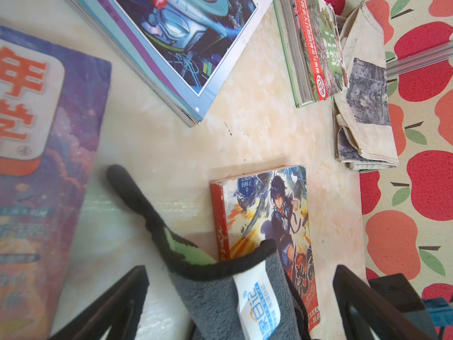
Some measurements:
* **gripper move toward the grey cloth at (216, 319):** Left: 1 cm / down: 3 cm / back: 0 cm
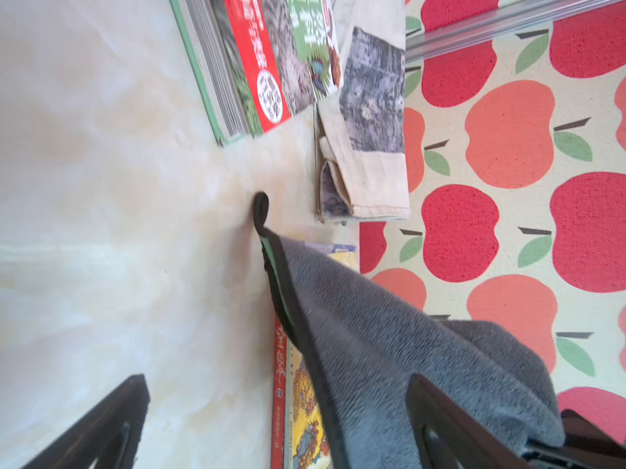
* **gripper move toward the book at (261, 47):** Left: 1 cm / up: 12 cm / forward: 18 cm
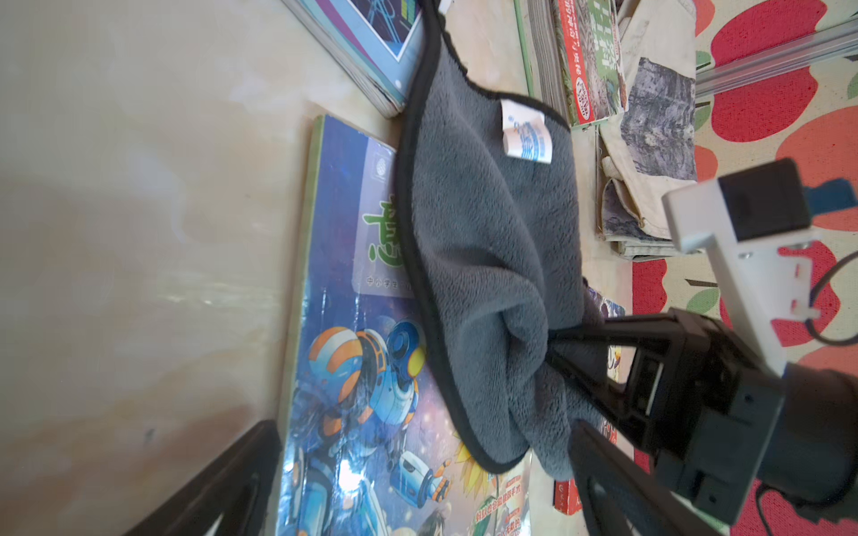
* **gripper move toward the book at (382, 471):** Left: 2 cm / down: 5 cm / forward: 2 cm
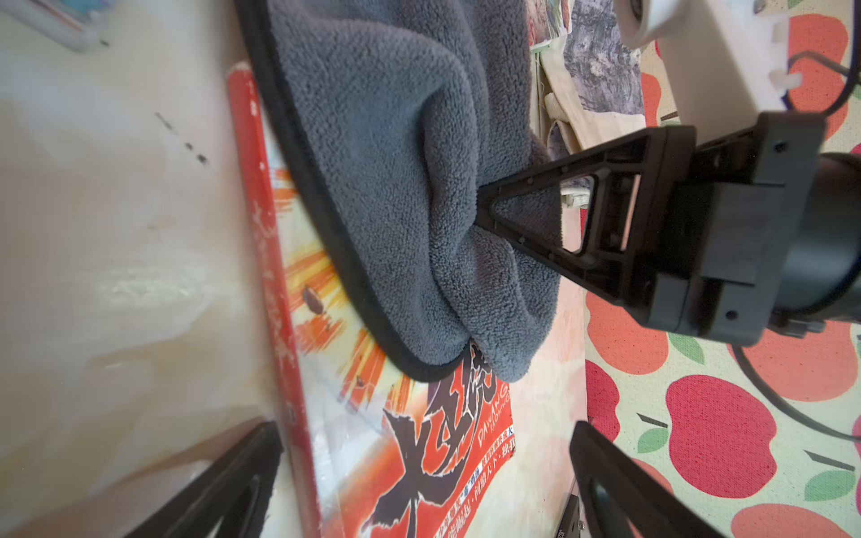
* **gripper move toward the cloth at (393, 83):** Left: 1 cm / up: 9 cm / forward: 5 cm
